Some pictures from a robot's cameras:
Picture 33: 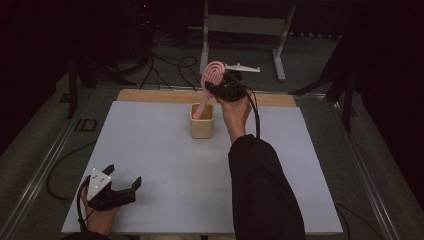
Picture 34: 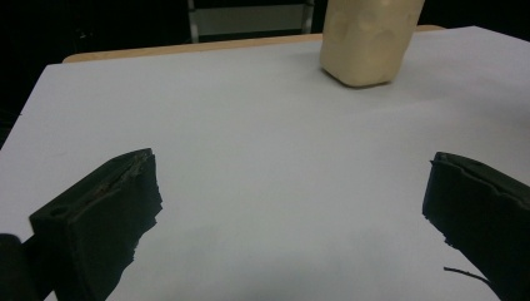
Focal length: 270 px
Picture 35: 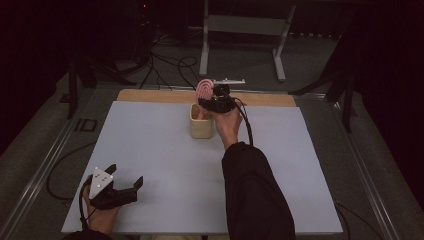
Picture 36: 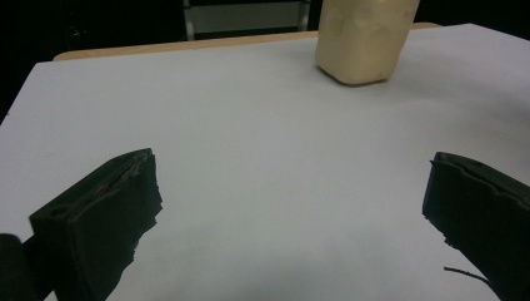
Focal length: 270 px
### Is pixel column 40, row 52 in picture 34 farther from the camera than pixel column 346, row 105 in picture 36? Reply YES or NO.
YES

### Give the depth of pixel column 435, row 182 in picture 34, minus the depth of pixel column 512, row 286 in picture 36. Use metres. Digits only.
0.023

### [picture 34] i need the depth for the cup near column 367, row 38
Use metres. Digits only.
0.289

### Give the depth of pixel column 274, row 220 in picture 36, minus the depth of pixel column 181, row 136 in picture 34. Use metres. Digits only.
-0.069

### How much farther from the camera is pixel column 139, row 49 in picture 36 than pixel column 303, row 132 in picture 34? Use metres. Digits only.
0.190

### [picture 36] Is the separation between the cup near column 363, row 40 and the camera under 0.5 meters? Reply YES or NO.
YES

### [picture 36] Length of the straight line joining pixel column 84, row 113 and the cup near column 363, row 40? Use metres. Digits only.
0.293

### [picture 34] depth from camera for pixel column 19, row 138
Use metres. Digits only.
0.235

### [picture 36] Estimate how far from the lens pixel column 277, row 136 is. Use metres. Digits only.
0.246

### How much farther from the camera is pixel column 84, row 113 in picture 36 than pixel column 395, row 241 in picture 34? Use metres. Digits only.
0.092

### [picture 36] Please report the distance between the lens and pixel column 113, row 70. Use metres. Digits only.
0.336

